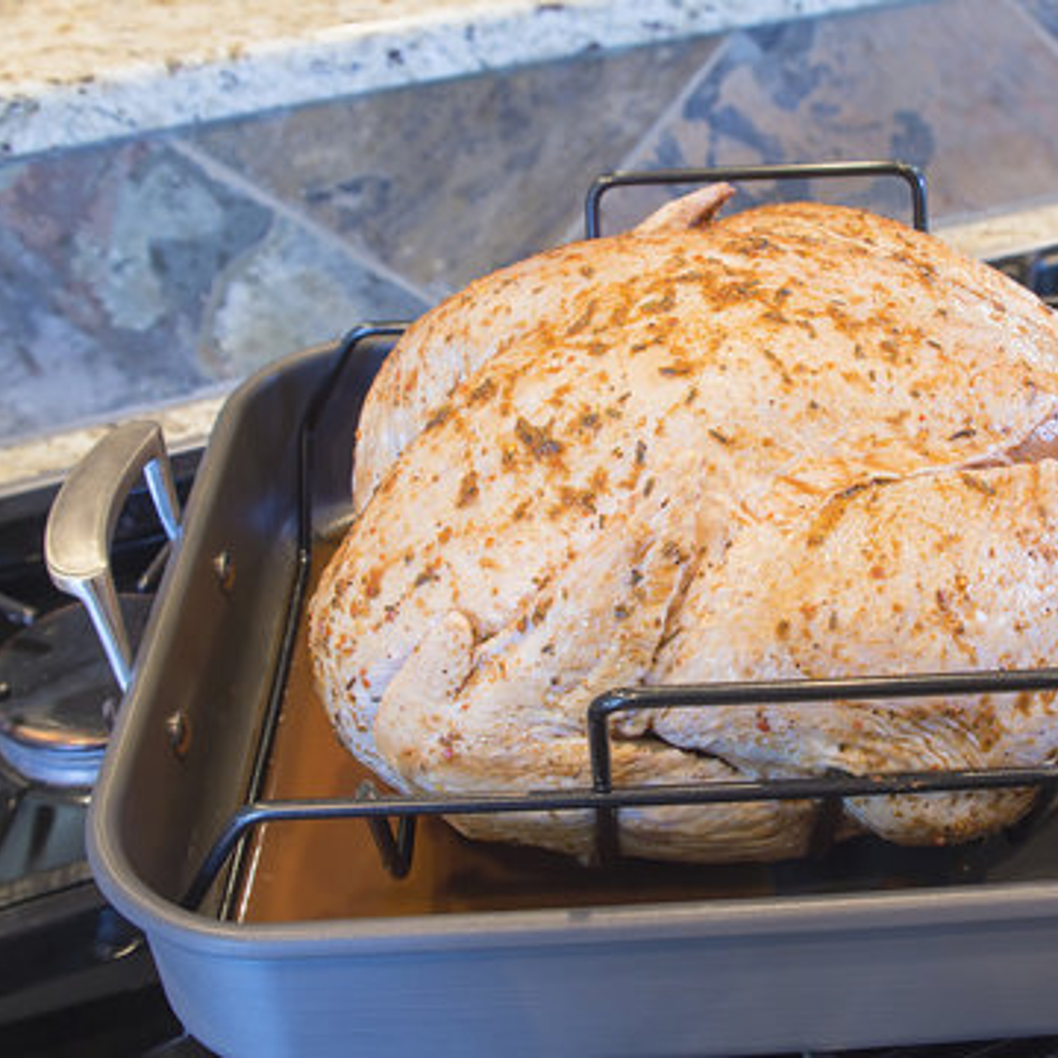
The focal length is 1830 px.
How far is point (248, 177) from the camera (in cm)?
90.2
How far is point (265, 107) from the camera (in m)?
0.869
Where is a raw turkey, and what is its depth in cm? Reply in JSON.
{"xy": [768, 524], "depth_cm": 59.8}
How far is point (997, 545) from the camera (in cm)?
59.6
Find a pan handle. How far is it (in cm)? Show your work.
Position in the image: (98, 524)
Opposite edges: (119, 686), (124, 424)
Span in pixels = sqrt((124 - 119)**2 + (686 - 424)**2) = 262 px
Actual span ~ 9.1 cm
Depth = focal length * actual span / span in pixels = 1830 * 9.1 / 262 = 63.6 cm
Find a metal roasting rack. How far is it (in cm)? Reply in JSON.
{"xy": [809, 692], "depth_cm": 54.8}
